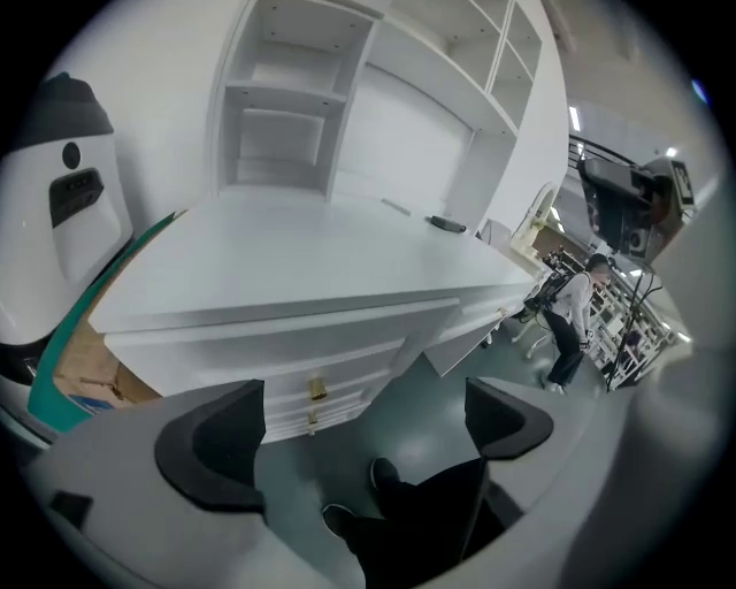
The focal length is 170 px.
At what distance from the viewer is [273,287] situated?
128 millimetres

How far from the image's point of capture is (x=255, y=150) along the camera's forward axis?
39.8 centimetres

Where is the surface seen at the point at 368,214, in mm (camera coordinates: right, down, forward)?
(2, -199, 403)

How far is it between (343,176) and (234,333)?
66.1 centimetres

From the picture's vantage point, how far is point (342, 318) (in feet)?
0.48

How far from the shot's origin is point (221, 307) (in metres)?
0.10

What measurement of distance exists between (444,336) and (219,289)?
0.37m

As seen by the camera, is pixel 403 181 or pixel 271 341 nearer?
pixel 271 341

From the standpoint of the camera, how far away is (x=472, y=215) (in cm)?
75.4

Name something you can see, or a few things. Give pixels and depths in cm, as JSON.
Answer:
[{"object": "little brass knob", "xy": [317, 389], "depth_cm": 19.5}, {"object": "desk drawer", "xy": [357, 372], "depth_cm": 23.7}]

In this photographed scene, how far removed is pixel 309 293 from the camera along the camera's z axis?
0.13 meters

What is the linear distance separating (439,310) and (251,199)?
41.2 centimetres

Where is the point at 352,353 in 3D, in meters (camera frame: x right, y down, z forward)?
(-0.018, 0.070, 0.199)

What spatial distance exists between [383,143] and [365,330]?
0.73 meters

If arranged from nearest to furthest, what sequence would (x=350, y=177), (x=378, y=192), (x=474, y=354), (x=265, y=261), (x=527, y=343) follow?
(x=265, y=261) < (x=350, y=177) < (x=378, y=192) < (x=474, y=354) < (x=527, y=343)

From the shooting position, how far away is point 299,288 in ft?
0.44

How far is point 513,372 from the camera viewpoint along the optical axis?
1.16 meters

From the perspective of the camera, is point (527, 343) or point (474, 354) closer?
point (474, 354)
